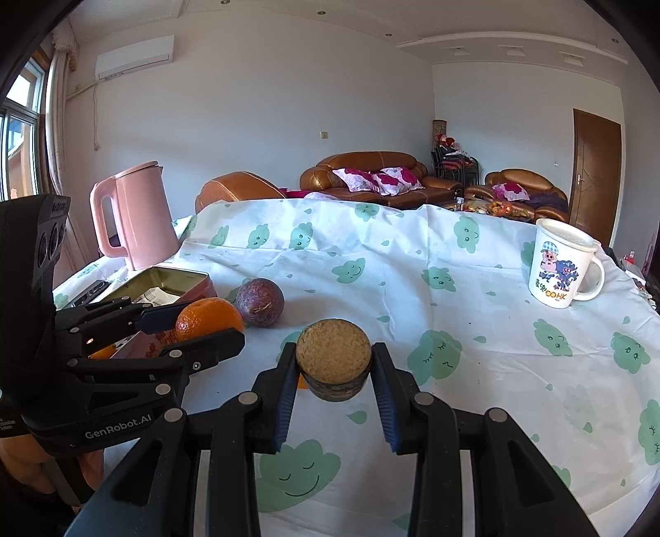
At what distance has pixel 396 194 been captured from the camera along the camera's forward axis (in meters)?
2.602

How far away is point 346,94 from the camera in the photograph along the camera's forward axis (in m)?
2.592

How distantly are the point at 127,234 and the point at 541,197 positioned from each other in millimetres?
3879

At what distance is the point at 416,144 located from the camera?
142.69 inches

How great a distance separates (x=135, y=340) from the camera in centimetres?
17.2

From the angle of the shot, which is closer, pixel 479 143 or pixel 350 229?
pixel 350 229

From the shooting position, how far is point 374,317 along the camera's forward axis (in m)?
0.261

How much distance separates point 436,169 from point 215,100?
3435 millimetres

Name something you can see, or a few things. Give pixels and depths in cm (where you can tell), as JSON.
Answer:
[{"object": "pink electric kettle", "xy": [134, 217], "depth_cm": 38.5}, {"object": "cartoon-pig mug", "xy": [563, 264]}]

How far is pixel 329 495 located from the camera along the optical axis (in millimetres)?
112

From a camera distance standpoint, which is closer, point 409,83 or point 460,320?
point 460,320

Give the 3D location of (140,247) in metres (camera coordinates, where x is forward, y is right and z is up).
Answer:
(0.411, -0.402, 0.078)

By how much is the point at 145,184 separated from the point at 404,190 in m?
2.790

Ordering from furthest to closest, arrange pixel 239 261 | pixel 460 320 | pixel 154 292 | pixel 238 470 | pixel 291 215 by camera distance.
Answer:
pixel 291 215 > pixel 239 261 > pixel 154 292 > pixel 460 320 > pixel 238 470

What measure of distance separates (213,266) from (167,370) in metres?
0.315

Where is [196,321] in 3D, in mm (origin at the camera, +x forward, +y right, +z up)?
(141, -86, -23)

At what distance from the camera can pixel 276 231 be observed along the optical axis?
1.532ft

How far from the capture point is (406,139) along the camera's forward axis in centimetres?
344.9
